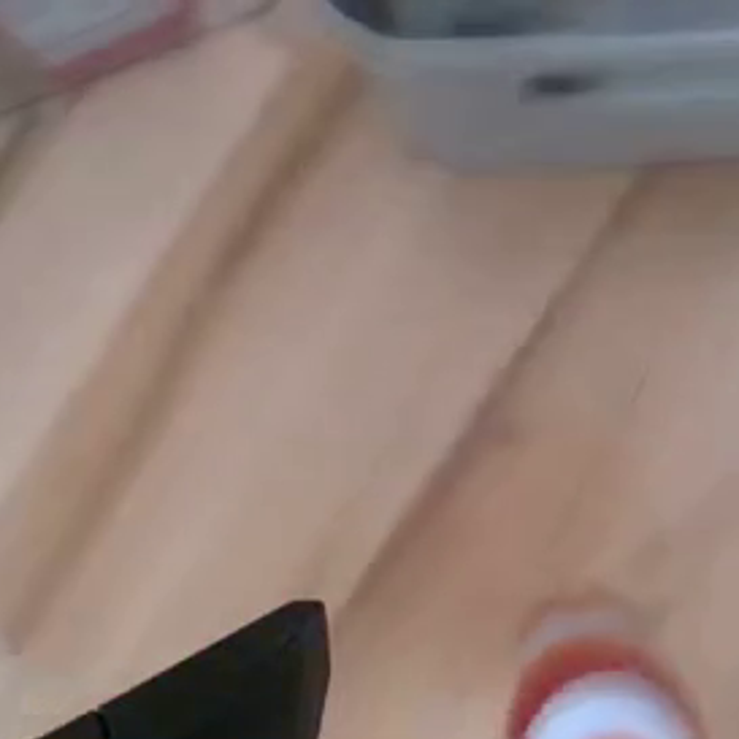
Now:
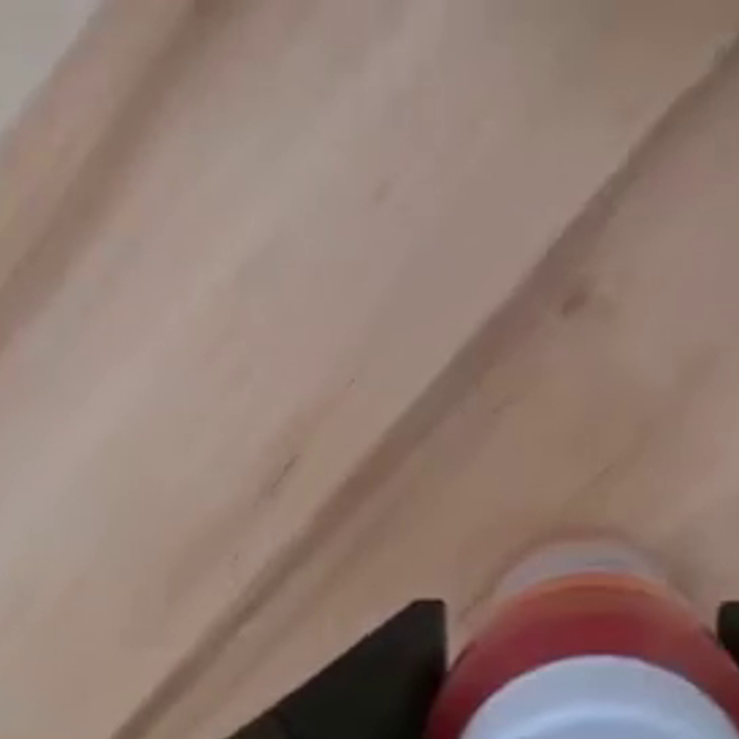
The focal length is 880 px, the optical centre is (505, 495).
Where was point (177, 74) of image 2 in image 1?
[212, 309]
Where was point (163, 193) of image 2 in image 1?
[211, 391]
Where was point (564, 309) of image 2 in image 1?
[498, 439]
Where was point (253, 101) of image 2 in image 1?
[267, 322]
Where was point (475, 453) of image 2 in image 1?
[450, 543]
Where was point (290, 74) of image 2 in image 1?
[291, 302]
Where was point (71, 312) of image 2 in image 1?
[154, 481]
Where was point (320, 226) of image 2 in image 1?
[324, 402]
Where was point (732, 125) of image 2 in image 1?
[593, 306]
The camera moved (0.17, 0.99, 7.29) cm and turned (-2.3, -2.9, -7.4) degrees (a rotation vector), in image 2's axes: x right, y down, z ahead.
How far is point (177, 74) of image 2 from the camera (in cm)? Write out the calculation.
Match in image 1: (212, 309)
Lens distortion: small
Corrected for the turn = (212, 309) rotated by (2.3, 2.9, 7.4) degrees = (286, 242)
Parallax in y = 242 - 74 = 168 px
Pixels from centre = 242 - 495 = -253 px
Depth = (focal length · move down - pixels from centre · move ahead) / parallax = (880 · 0.99 - (-253) · 7.29) / 168 = (871.2 - (-1844.37)) / 168 = 2715.57 / 168 = 16.2 cm
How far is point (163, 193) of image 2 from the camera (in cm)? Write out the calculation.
Match in image 1: (211, 391)
Lens distortion: small
Corrected for the turn = (211, 391) rotated by (2.3, 2.9, 7.4) degrees = (276, 323)
Parallax in y = 323 - 193 = 130 px
Pixels from centre = 323 - 495 = -172 px
Depth = (focal length · move down - pixels from centre · move ahead) / parallax = (880 · 0.99 - (-172) · 7.29) / 130 = (871.2 - (-1253.88)) / 130 = 2125.08 / 130 = 16.3 cm
